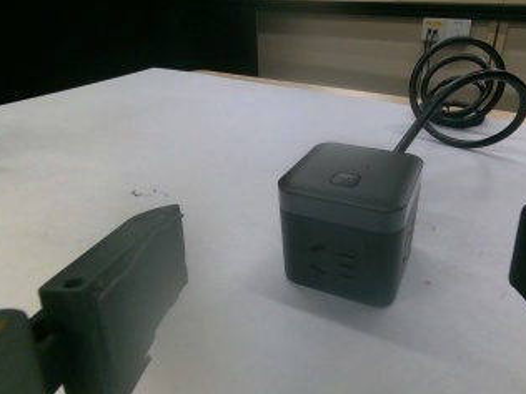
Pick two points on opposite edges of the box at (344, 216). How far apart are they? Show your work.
Physical size ≈ 7.8 cm
Edges: (332, 294), (355, 146)
Size in pixels = √((355 - 332)² + (294 - 146)²) = 150 px
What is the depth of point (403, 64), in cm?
144.5
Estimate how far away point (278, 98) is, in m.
0.471
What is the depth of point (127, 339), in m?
0.067
